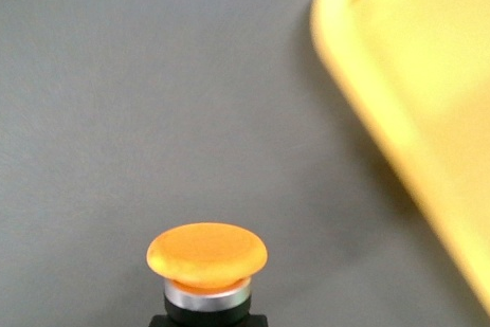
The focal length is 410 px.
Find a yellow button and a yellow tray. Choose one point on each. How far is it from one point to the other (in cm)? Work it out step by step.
Yellow button: at (206, 257), depth ≈ 12.7 cm
Yellow tray: at (439, 37), depth ≈ 23.0 cm
Offset in the image plane ≈ 16.8 cm
Depth offset = 23.0 - 12.7 = 10.3 cm
Distance = sqrt(offset in the image plane^2 + depth offset^2) = sqrt(16.8^2 + 10.3^2) = 19.7 cm
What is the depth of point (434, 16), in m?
0.227
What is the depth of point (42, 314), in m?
0.284
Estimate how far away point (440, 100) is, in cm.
24.0
